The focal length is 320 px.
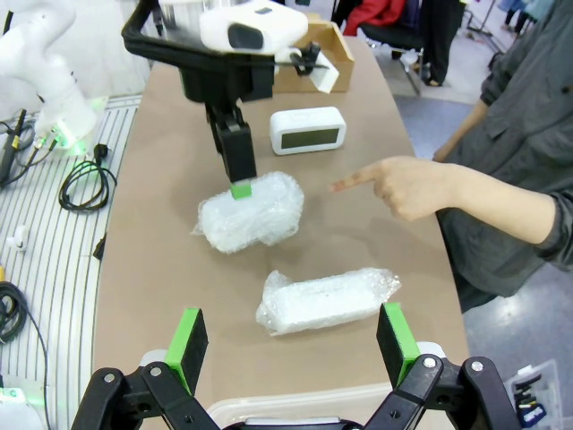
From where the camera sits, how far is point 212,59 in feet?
0.78

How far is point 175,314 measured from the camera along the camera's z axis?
0.46 metres

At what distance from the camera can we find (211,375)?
0.42 meters

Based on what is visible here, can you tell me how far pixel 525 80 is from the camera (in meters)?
0.43

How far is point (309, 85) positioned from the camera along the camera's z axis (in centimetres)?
69.3

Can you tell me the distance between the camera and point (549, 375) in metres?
1.19

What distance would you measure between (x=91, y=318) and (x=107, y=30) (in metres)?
1.66

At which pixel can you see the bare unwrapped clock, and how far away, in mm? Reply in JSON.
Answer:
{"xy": [309, 130], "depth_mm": 568}

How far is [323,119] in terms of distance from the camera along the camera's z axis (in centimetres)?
57.1

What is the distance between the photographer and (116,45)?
4.999 feet

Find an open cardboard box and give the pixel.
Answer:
(341,74)

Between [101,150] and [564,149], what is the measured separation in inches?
39.06

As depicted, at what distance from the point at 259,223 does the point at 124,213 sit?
0.26m

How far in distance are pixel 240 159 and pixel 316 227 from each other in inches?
10.52

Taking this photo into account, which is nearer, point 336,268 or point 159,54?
point 159,54

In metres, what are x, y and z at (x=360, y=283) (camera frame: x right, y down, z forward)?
(0.096, 0.081, 0.419)

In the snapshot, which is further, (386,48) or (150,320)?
(386,48)

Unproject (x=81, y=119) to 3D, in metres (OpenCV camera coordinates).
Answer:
(-0.568, -0.281, 0.744)
